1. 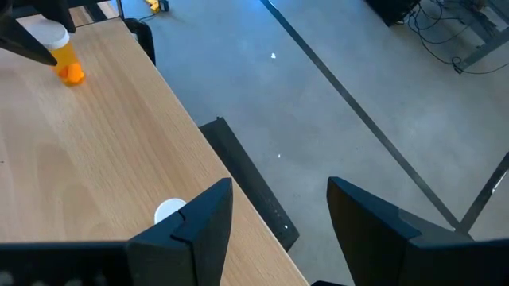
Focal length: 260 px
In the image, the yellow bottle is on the left.
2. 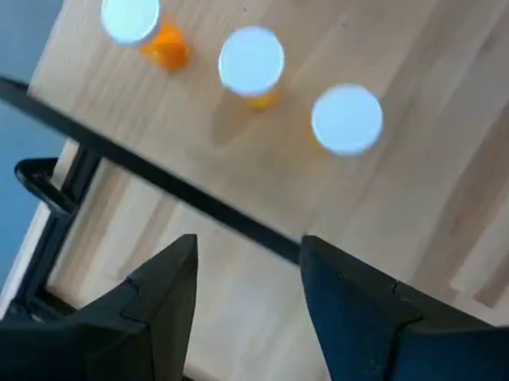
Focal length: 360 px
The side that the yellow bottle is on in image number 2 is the left.
